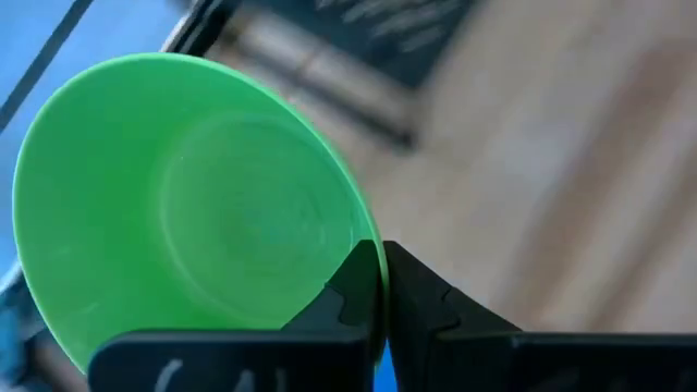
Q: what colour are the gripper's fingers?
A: black
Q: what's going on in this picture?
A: a black gripper is holding a green cup or bowl by its rim, with a blurry floor and some dark objects in the background.
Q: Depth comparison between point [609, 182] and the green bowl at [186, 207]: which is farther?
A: point [609, 182]
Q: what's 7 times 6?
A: 7 times 6 is 42.
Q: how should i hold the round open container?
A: pinch it gently by the rim
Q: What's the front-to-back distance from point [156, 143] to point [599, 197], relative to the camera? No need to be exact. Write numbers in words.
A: fourteen centimetres
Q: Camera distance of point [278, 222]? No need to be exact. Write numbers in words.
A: fourteen centimetres
